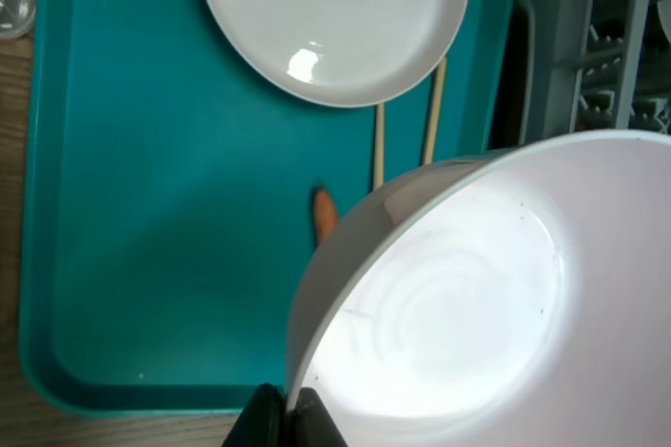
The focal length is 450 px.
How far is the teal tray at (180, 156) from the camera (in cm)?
27.4
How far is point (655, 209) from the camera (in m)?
0.10
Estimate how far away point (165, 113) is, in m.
0.28
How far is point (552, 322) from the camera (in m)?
0.13
